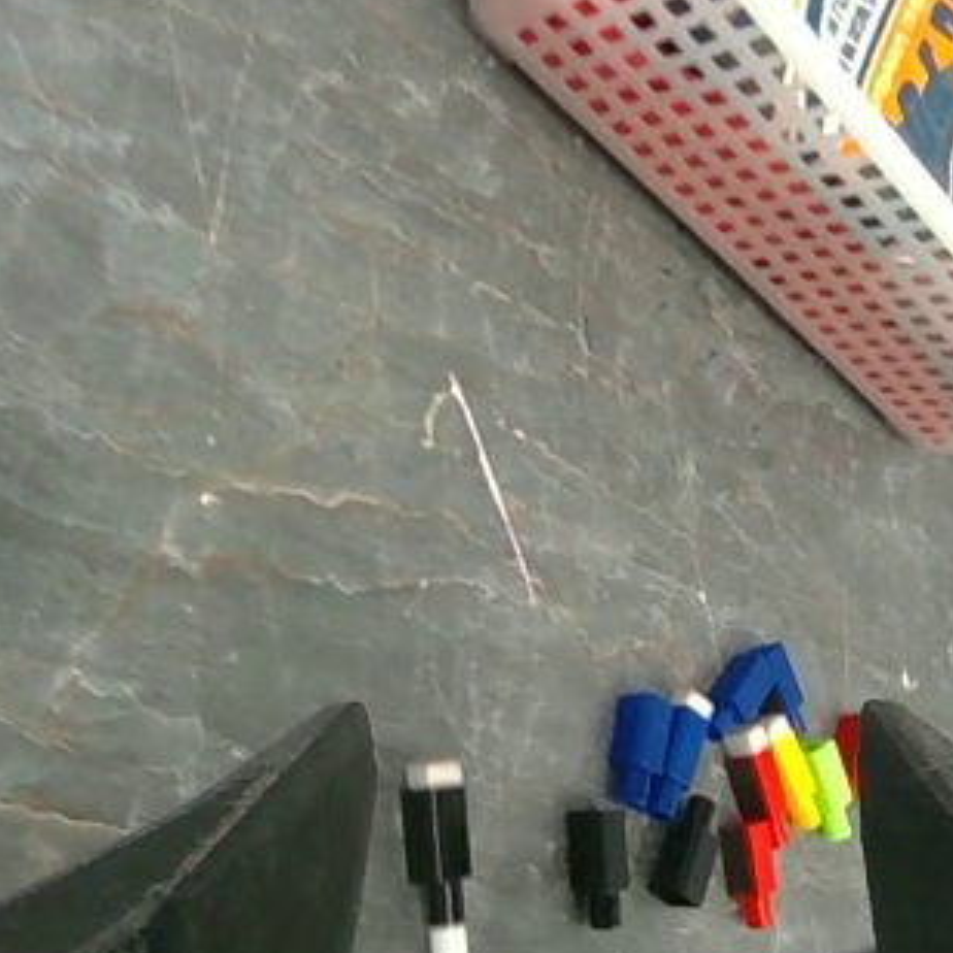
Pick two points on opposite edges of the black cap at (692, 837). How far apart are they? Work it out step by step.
Actual span: about 3.5 cm
Edge pixels: (672, 905), (705, 796)
Apparent span = sqrt((705 - 672)^2 + (905 - 796)^2) = 114 px
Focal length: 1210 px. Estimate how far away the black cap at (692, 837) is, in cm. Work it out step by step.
Depth = focal length * actual span / apparent span = 1210 * 3.5 / 114 = 37.1 cm
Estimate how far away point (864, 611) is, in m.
0.475
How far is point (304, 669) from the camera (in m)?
0.290
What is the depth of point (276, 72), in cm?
31.3
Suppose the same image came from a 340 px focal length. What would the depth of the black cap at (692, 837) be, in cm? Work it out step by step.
Depth = focal length * actual span / apparent span = 340 * 3.5 / 114 = 10.4 cm
